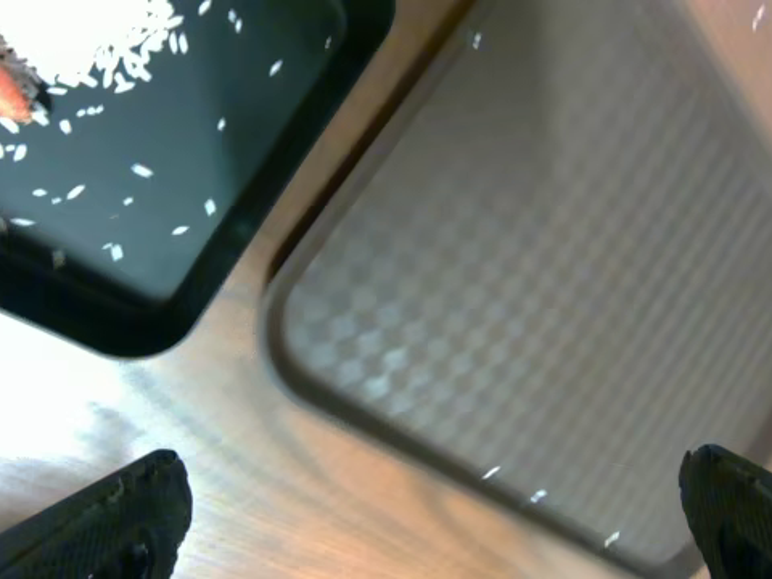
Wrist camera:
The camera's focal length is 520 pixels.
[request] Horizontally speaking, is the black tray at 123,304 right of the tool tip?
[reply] Nope.
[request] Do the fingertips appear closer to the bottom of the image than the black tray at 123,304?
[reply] Yep.
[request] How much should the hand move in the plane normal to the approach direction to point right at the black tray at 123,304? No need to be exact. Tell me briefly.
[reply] Move 0.13 metres left and 0.03 metres down.
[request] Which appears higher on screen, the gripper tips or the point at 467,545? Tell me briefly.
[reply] The gripper tips are higher in the picture.
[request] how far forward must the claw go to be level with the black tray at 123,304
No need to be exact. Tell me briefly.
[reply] Still 0.13 metres.
